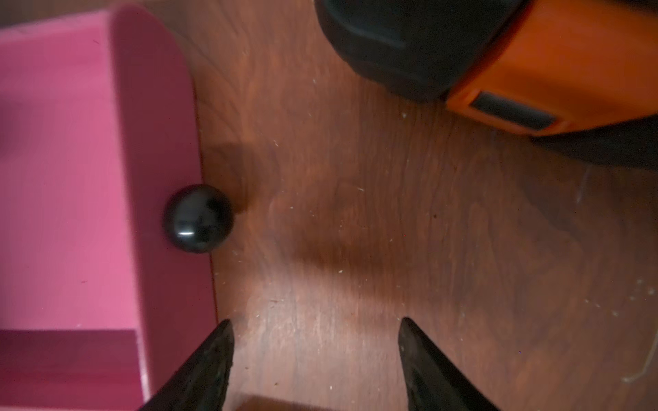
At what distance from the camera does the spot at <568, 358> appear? Approximately 10.9cm.
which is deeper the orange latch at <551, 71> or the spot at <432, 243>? The spot at <432, 243> is the farther one.
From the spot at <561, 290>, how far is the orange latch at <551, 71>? Around 10.4cm, point to point.
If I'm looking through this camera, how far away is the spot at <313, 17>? Maybe 11.5cm.
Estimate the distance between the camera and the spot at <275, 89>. Close to 12.1cm.
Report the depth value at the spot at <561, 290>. The camera is 10.7cm from the spot at <561, 290>.
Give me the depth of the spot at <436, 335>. I'd say 11.7cm.
